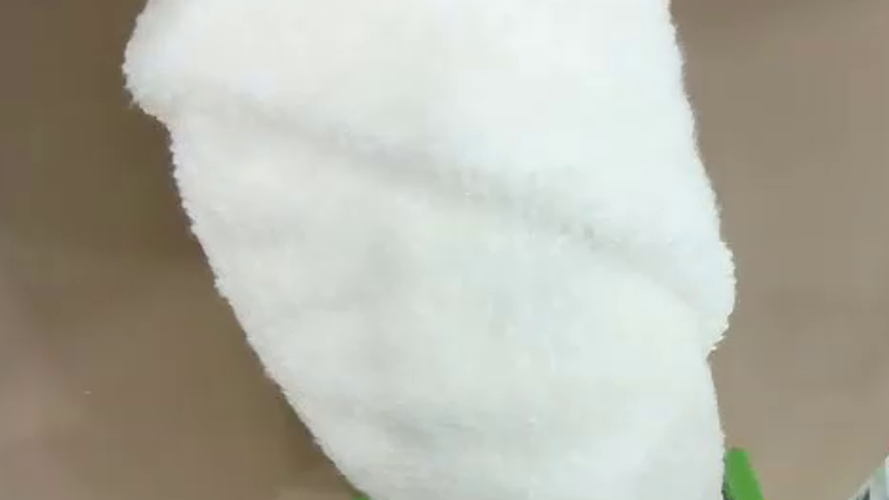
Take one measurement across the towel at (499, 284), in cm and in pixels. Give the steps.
Real span ~ 7.3 cm
Edge pixels: (253, 347), (719, 229)
Span in pixels = sqrt((719 - 253)**2 + (347 - 229)**2) = 481 px
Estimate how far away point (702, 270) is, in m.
0.10
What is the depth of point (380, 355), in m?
0.09
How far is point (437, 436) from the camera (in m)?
0.10
